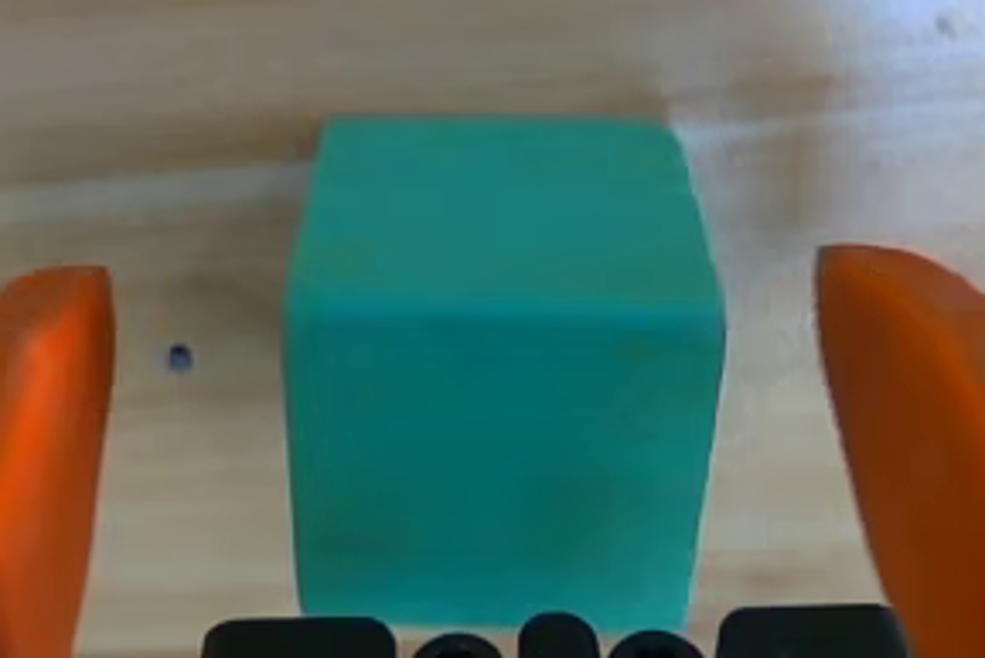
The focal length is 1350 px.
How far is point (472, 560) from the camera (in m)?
0.13
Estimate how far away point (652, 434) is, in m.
0.12
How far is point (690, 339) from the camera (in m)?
0.12
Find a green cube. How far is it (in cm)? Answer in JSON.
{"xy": [506, 325], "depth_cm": 12.1}
